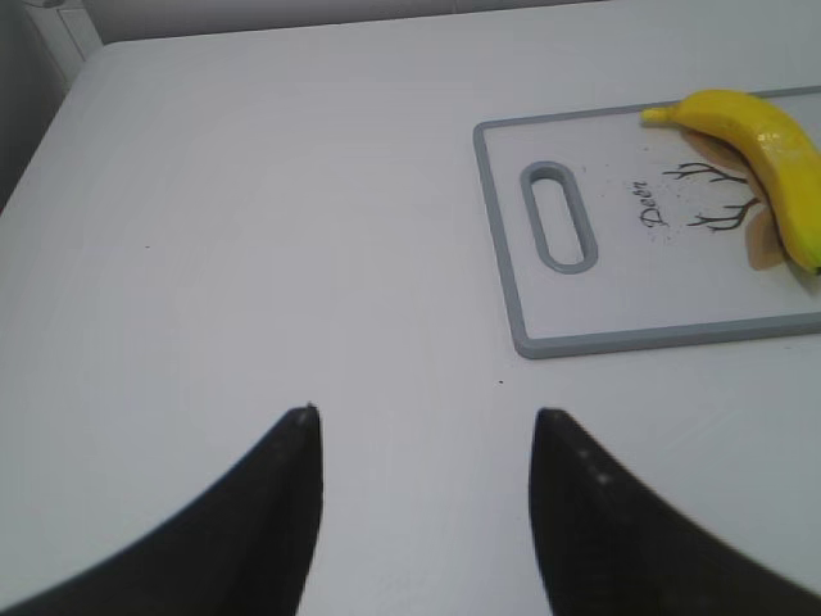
Does the right half of the photo contain less or more of the banana at (783, 157) than the left half?
A: less
B: more
B
Which side edge of the image, left or right, would the cutting board at (620, 259) reach if pushed sideways along the longest route out?
A: left
B: right
A
